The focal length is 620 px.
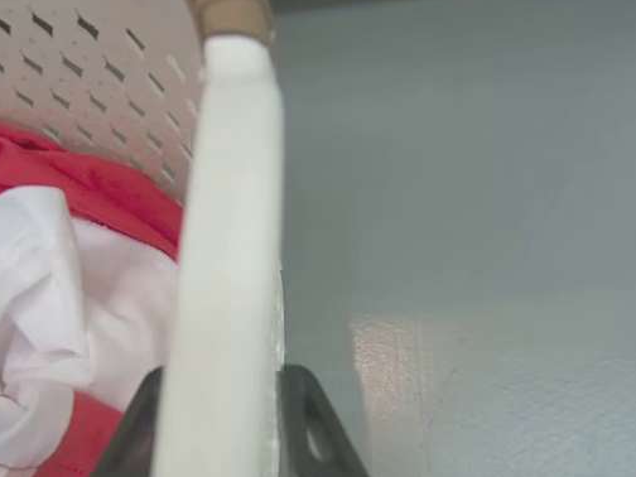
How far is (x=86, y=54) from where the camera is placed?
7.20 inches

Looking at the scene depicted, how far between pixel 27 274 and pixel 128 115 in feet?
0.200

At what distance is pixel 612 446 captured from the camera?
19.2 centimetres

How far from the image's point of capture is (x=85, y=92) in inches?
7.58

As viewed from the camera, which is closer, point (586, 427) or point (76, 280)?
point (76, 280)

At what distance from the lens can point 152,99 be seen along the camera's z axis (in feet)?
0.596

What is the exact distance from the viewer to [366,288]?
0.738 ft

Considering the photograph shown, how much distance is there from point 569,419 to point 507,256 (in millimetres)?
58

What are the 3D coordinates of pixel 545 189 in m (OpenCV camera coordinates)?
(0.077, -0.015, 0.229)

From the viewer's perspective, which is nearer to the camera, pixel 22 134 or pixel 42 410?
pixel 42 410

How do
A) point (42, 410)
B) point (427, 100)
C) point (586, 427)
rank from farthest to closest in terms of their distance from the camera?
1. point (427, 100)
2. point (586, 427)
3. point (42, 410)

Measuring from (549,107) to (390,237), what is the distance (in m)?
0.071

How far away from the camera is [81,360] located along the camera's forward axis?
14.8cm

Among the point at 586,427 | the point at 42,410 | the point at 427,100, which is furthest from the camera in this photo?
the point at 427,100

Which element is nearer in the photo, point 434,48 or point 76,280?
point 76,280

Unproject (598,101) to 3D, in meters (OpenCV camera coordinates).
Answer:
(0.096, -0.045, 0.238)

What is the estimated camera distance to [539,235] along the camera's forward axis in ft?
0.732

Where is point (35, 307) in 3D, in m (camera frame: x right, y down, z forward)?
(-0.071, 0.017, 0.151)

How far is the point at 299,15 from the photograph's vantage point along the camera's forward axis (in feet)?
0.899

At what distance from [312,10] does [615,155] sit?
0.421ft

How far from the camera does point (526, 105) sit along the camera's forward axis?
24.2cm

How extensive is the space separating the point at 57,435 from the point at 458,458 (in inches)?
4.95

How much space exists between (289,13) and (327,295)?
0.401 ft
